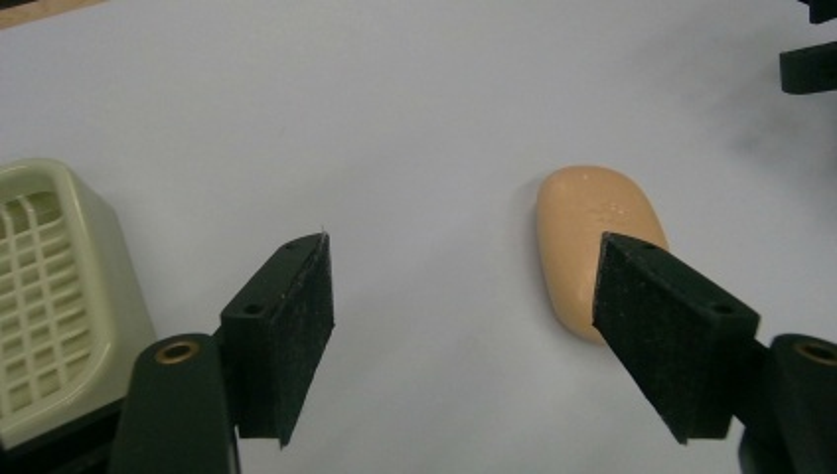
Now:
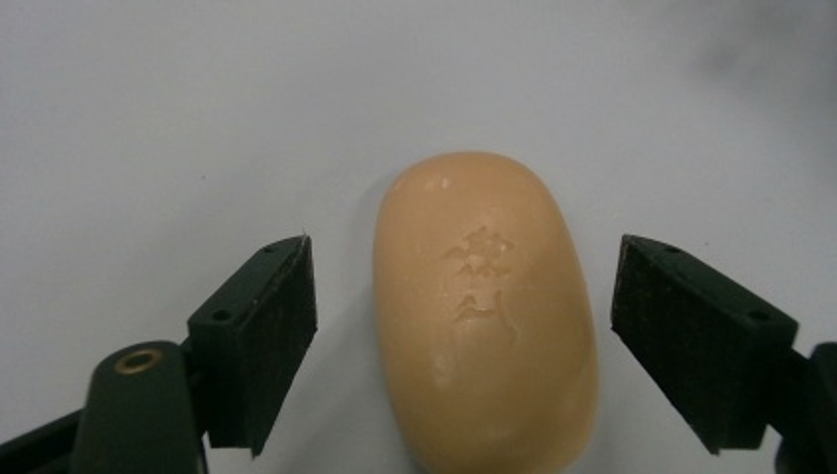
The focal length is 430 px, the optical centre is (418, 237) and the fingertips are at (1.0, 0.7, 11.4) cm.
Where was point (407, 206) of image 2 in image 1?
[554, 196]
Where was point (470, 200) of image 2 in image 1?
[594, 198]
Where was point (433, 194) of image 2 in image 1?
[570, 191]
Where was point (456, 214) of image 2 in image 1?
[586, 204]
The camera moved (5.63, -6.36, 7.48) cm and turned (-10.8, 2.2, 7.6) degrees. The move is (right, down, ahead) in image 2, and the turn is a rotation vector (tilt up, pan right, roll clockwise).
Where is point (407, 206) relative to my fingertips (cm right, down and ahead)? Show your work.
In image 1: (554, 196)
Lens distortion: small
Corrected for the turn = (554, 196) rotated by (10.8, -2.2, -7.6) degrees = (529, 95)
Disparity in x = 529 - 407 = 122 px
Pixels from centre = 529 - 418 = 111 px
Depth = (focal length * move right - pixels from centre * move ahead) / disparity = (430 * 5.63 - 111 * 7.48) / 122 = (2420.9 - 830.28) / 122 = 1590.62 / 122 = 13.0 cm
Right of the camera = (x - centre x) * depth / focal length = (407 - 418) * 13.0 / 430 = -0.3 cm
Down from the camera = (y - centre y) * depth / focal length = (206 - 237) * 13.0 / 430 = -0.9 cm
Offset = (right, down, depth) - fingertips = (-0.3, -0.9, 13.0) - (1.0, 0.7, 11.4) = (-1.3, -1.6, 1.6) cm
Between the fingers? no
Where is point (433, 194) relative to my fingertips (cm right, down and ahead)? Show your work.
In image 1: (570, 191)
Lens distortion: small
Corrected for the turn = (570, 191) rotated by (10.8, -2.2, -7.6) degrees = (545, 88)
Disparity in x = 545 - 433 = 112 px
Pixels from centre = 545 - 418 = 127 px
Depth = (focal length * move right - pixels from centre * move ahead) / disparity = (430 * 5.63 - 127 * 7.48) / 112 = (2420.9 - 949.96) / 112 = 1470.94 / 112 = 13.1 cm
Right of the camera = (x - centre x) * depth / focal length = (433 - 418) * 13.1 / 430 = 0.5 cm
Down from the camera = (y - centre y) * depth / focal length = (194 - 237) * 13.1 / 430 = -1.3 cm
Offset = (right, down, depth) - fingertips = (0.5, -1.3, 13.1) - (1.0, 0.7, 11.4) = (-0.5, -2.0, 1.7) cm
Between the fingers? no
